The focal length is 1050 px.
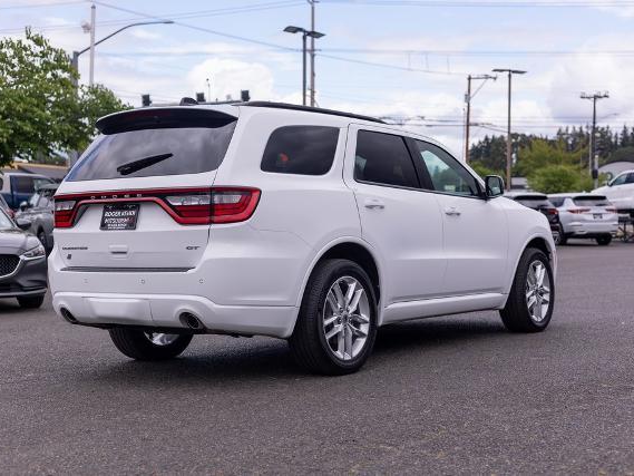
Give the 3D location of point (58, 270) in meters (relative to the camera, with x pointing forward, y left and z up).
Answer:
(7.22, 1.77, -0.22)

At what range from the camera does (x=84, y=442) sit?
205 inches

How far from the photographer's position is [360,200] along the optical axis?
24.2ft

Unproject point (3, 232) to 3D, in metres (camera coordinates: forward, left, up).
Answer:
(12.78, 3.80, 0.07)

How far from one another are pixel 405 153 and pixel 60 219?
270 centimetres

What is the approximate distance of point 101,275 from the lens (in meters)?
6.88

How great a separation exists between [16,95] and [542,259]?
3005cm

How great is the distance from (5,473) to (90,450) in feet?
1.64

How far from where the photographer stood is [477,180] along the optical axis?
356 inches

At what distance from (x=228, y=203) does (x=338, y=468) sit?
2288mm

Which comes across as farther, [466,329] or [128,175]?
[466,329]

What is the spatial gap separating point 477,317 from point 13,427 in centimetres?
635

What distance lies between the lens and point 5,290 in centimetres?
1225

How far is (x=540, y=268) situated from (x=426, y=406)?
402 cm

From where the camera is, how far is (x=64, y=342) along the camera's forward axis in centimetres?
919

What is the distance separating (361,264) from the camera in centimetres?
757

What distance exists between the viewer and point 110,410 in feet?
19.8

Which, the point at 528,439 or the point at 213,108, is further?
the point at 213,108

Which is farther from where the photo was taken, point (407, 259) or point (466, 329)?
point (466, 329)

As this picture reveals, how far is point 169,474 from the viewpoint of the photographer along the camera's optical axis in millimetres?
4603

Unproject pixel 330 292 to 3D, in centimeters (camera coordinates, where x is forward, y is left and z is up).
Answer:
(707, -9, -37)

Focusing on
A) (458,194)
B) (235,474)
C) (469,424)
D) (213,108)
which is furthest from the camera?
(458,194)

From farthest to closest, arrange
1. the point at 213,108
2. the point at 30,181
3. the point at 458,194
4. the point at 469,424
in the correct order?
the point at 30,181 → the point at 458,194 → the point at 213,108 → the point at 469,424
